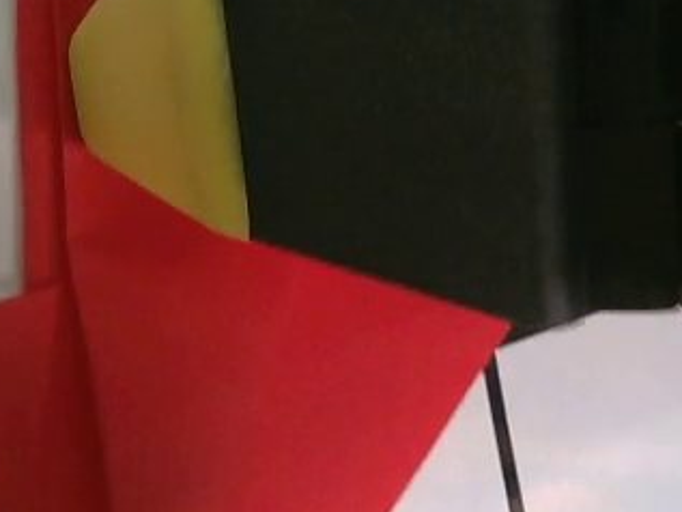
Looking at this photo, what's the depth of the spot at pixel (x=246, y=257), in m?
0.136 m
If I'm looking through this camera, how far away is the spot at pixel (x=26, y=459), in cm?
11.6 cm
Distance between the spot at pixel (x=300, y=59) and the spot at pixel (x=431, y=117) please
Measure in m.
0.014 m
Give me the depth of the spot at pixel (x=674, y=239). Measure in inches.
3.4 in
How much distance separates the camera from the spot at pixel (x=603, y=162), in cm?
8.6 cm
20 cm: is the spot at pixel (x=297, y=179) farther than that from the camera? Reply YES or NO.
NO
